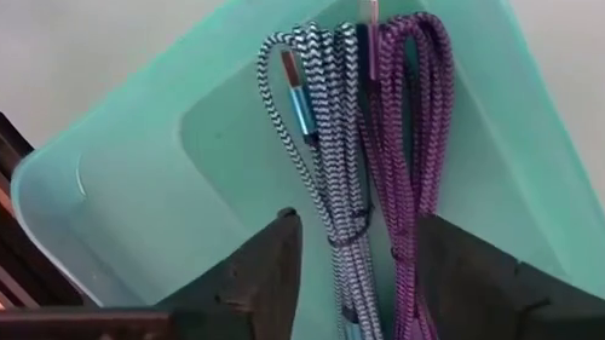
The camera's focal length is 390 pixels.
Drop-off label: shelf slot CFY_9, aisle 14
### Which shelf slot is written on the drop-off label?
CFY_9

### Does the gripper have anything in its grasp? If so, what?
Nothing appears to be gripped

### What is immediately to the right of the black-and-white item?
A purple braided cable

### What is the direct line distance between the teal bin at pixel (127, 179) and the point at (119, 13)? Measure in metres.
In the real scene, the teal bin at pixel (127, 179) and the point at (119, 13) are separated by 0.071 metres, point to point.

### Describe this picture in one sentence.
Two bundled braided cables, one black and white and one purple, lie in a teal plastic bin, with dark gripper fingers in front of them.

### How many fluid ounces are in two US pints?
32 fluid ounces

